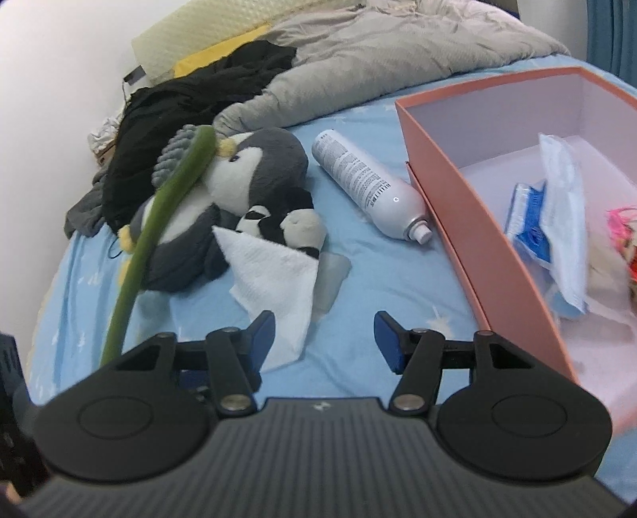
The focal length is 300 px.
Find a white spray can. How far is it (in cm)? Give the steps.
Location: (370, 187)
Endpoints: (356, 204), (390, 172)
Apparent size = √((390 − 356)² + (204 − 172)²) = 47 px
True size ≈ 5.3 cm
Distance from the camera = focal length × true size ÷ apparent size = 300 × 5.3 ÷ 47 = 33.8 cm
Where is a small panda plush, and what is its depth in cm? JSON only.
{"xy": [278, 227], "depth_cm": 33.6}
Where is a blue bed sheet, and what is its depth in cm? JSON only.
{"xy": [378, 279], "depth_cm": 29.7}
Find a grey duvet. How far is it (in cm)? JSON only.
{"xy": [358, 63], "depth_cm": 49.4}
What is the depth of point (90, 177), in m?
1.398
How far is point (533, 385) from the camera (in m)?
0.053
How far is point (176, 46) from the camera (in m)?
1.352
